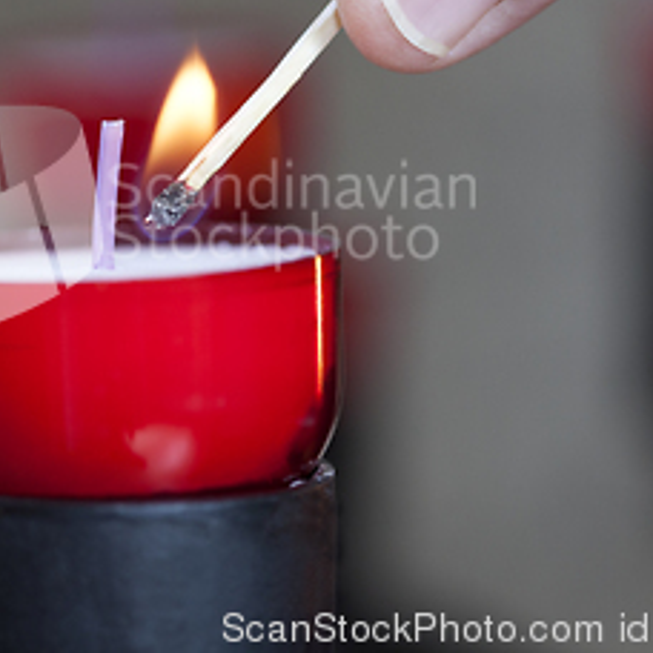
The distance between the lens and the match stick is 10.1 inches.
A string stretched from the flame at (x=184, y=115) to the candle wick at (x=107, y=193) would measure 1.3 inches.
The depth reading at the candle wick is 9.7 inches.
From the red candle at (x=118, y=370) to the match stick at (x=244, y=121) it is 1.5 inches.
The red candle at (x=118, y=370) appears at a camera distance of 9.2 inches.
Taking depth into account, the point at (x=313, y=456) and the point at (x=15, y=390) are 1.4 inches apart.
